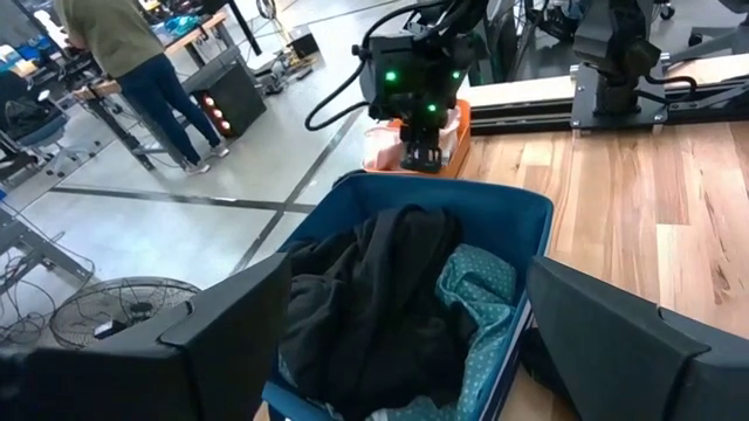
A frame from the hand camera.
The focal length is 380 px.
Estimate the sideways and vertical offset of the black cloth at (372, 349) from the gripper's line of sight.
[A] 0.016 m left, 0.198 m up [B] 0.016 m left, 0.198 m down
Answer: B
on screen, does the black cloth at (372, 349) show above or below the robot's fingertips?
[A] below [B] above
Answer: A
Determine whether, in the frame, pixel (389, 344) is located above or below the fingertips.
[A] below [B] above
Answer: A
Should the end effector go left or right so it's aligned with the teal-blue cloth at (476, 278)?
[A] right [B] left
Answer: A
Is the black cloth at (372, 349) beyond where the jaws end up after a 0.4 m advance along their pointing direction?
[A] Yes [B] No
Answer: B
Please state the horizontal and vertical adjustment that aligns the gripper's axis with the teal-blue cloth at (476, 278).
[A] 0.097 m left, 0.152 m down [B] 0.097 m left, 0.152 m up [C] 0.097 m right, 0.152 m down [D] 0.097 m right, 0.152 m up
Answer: C
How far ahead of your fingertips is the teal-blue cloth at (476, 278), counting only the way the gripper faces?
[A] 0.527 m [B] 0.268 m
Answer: B
